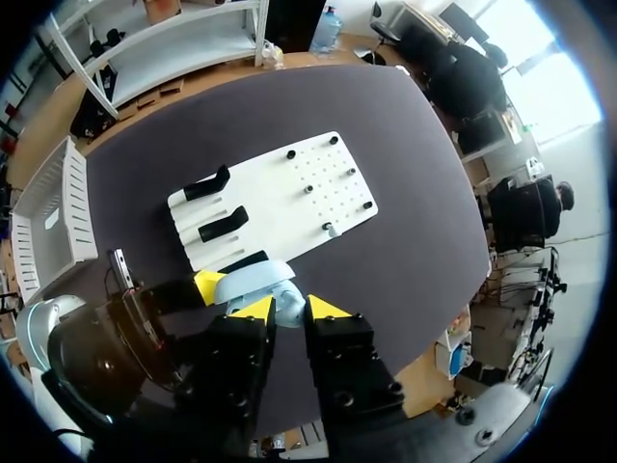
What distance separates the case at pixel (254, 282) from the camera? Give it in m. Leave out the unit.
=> 0.103
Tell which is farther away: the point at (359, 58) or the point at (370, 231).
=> point at (359, 58)
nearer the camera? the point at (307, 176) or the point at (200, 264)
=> point at (200, 264)
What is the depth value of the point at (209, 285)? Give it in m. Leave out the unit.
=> 0.117
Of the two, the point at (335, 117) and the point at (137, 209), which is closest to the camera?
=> point at (137, 209)
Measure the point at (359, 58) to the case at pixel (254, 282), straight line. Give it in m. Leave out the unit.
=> 2.127
